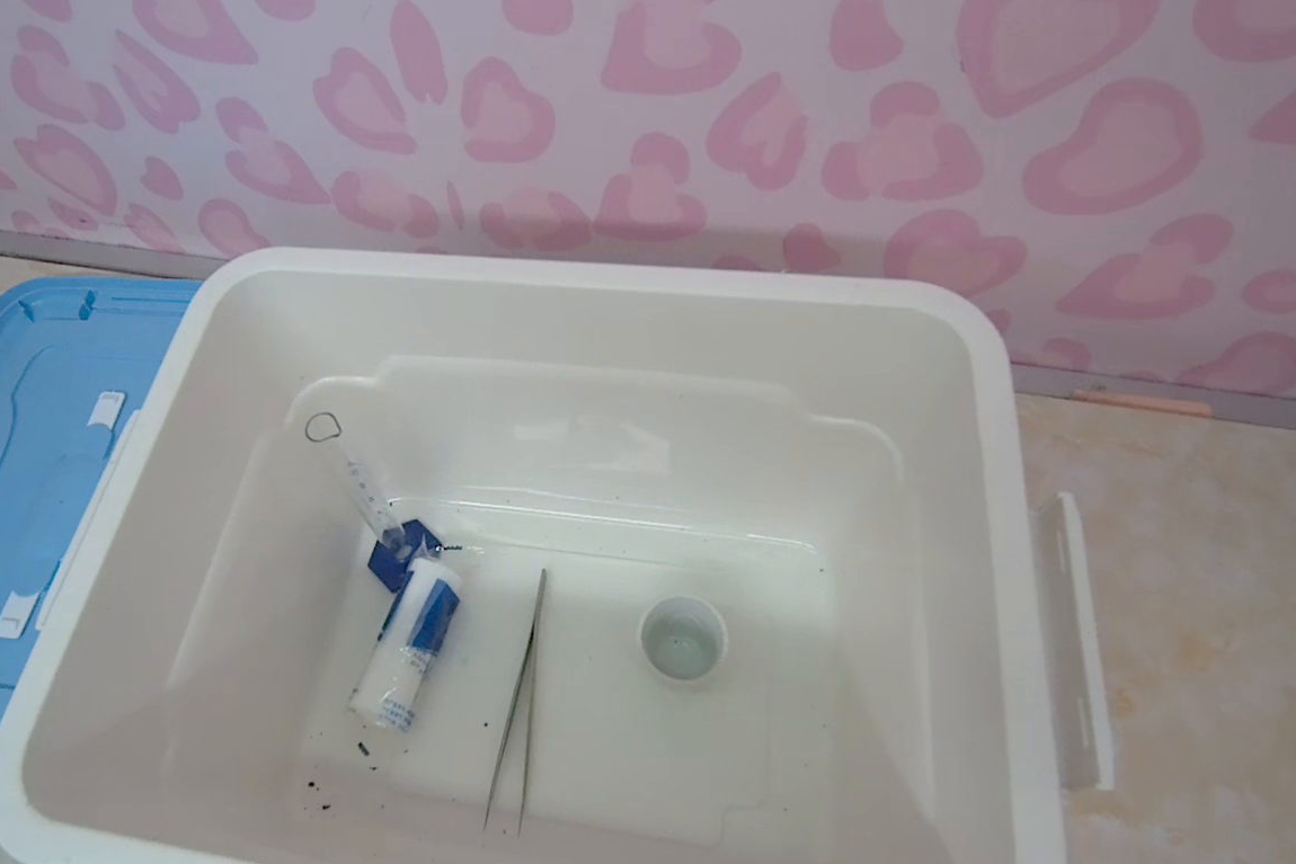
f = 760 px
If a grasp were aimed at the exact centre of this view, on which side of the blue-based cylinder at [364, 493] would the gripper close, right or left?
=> right
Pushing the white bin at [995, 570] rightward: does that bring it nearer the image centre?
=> no
